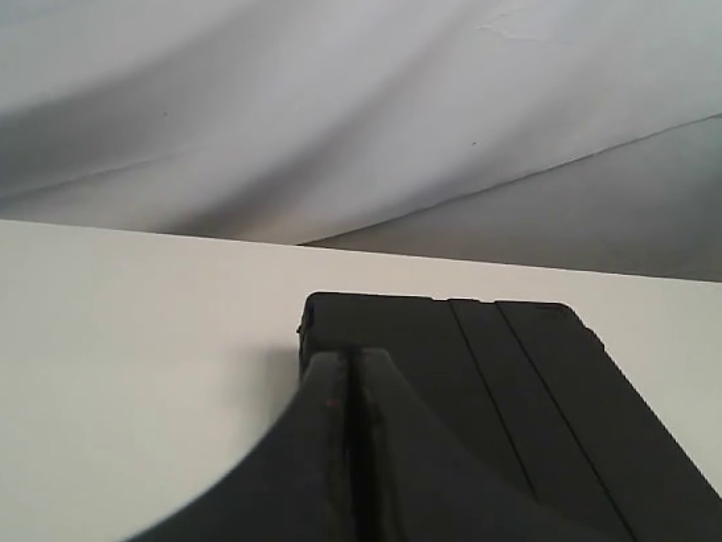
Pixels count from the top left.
closest between the spot at (x=45, y=365) and the spot at (x=563, y=148) = spot at (x=45, y=365)
the spot at (x=606, y=454) depth (cm) = 37
camera depth of the spot at (x=418, y=380) (cm) = 41
Euclidean distance the spot at (x=563, y=148) to the spot at (x=394, y=132) (cm) = 24
depth to the spot at (x=394, y=132) (cm) = 91
far object the spot at (x=694, y=61) vs the spot at (x=11, y=438) = spot at (x=694, y=61)
